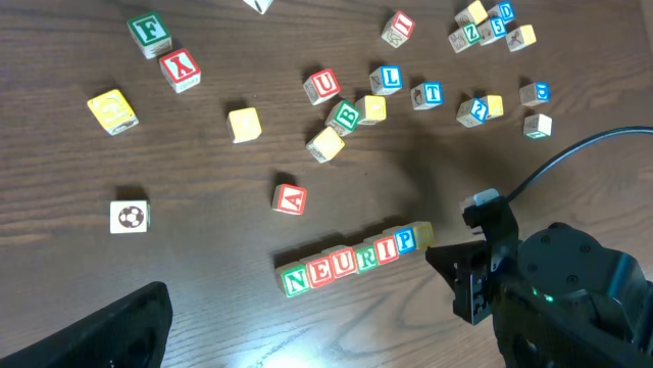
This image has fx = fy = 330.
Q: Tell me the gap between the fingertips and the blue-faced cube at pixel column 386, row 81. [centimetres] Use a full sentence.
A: Right now, the blue-faced cube at pixel column 386, row 81 is 39 cm from the gripper tips.
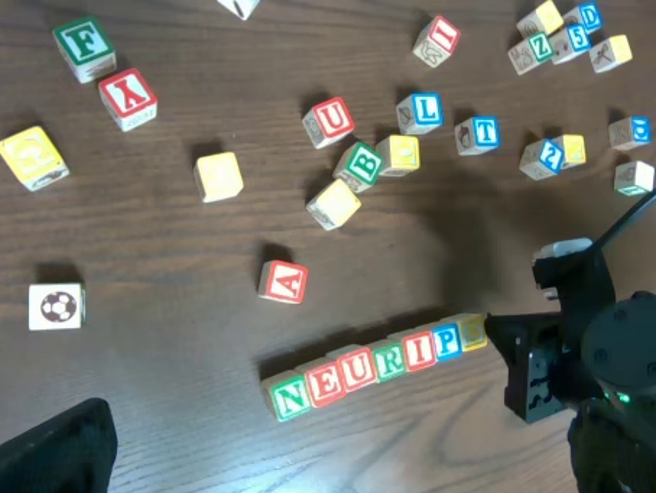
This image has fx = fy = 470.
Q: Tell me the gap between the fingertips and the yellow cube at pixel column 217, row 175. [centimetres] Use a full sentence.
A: Right now, the yellow cube at pixel column 217, row 175 is 30 cm from the gripper tips.
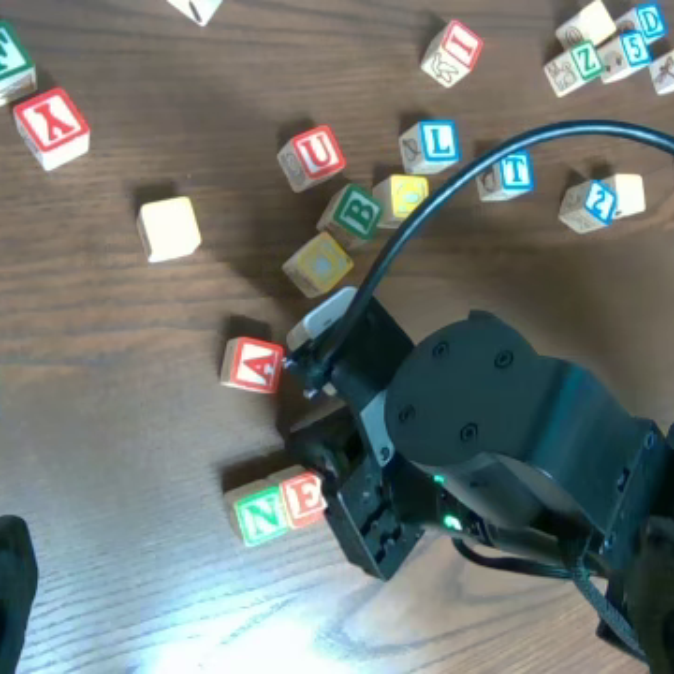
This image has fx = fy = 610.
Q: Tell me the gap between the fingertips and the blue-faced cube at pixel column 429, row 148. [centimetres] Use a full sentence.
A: Right now, the blue-faced cube at pixel column 429, row 148 is 39 cm from the gripper tips.
